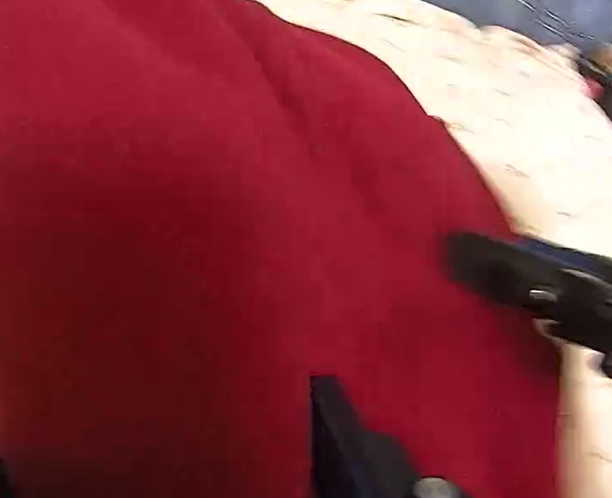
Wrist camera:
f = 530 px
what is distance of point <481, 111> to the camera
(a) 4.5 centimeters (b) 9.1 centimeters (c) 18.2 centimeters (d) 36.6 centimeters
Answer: d
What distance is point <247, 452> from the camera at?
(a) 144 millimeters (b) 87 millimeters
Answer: b
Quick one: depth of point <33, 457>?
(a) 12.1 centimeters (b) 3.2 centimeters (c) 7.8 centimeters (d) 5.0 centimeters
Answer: c
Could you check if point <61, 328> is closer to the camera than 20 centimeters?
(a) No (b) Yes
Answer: b
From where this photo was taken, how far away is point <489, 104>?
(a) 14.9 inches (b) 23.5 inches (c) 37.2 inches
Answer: a
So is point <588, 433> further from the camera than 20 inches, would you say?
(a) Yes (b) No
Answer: b
